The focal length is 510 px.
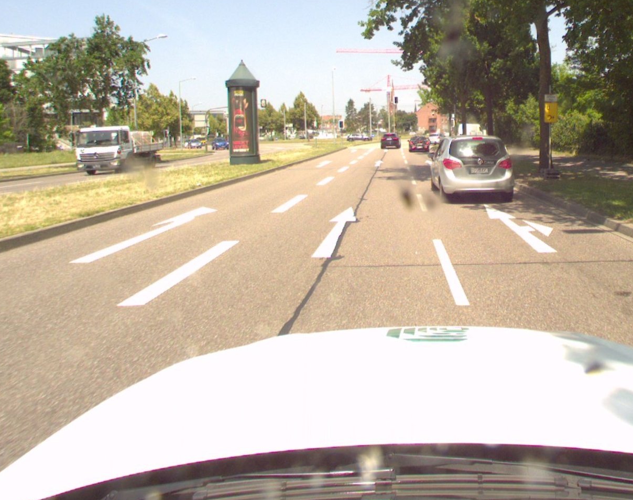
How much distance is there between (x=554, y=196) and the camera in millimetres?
10861

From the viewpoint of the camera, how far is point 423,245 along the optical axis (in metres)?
7.24

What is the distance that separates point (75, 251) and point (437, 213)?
19.6ft

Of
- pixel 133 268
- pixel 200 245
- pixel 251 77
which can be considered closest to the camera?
pixel 133 268

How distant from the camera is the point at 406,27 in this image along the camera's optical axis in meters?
18.5

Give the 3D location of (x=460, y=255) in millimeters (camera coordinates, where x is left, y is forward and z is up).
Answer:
(-1853, 6472, -98)

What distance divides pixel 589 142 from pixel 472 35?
864 cm

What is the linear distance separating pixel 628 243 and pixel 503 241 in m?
1.74

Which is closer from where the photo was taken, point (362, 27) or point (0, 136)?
point (362, 27)

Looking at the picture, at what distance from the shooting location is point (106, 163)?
29799 mm

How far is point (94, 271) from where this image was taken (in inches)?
266

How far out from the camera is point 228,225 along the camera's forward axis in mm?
9559

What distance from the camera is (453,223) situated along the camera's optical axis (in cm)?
874

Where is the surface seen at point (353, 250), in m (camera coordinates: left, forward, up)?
(-0.54, 7.20, 0.00)

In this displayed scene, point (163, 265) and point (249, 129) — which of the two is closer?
point (163, 265)

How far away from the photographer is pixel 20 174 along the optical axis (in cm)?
3448

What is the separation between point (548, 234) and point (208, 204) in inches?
317

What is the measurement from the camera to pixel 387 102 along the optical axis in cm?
5971

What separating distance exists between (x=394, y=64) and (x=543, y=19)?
19.1 feet

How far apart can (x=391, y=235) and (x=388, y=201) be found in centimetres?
412

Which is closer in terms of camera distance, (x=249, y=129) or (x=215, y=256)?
(x=215, y=256)

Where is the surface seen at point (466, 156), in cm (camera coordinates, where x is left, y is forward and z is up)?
(-322, 1051, 191)

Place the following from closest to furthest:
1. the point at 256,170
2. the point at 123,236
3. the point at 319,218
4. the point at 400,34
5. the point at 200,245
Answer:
the point at 200,245 → the point at 123,236 → the point at 319,218 → the point at 400,34 → the point at 256,170
